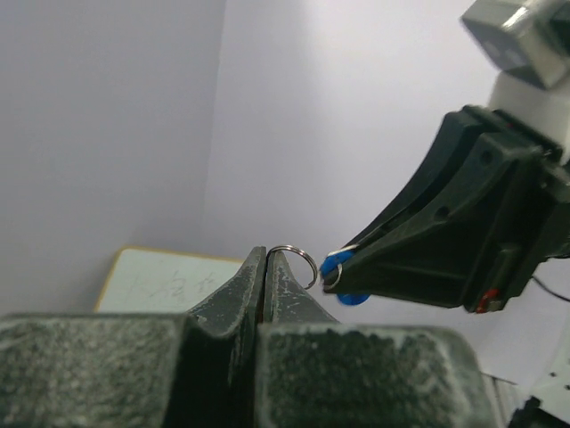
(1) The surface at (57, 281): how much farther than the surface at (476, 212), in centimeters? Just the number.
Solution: 46.6
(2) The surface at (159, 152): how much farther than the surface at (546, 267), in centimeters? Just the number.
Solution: 12.2
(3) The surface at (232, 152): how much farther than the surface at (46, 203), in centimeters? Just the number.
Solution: 31.0
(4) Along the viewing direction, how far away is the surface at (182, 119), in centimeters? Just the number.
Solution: 80.9
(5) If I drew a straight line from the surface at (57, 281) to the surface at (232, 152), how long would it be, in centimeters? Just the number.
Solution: 47.6
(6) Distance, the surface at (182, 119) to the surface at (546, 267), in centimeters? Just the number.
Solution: 81.6
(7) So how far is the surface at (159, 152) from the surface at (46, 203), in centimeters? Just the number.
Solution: 26.0
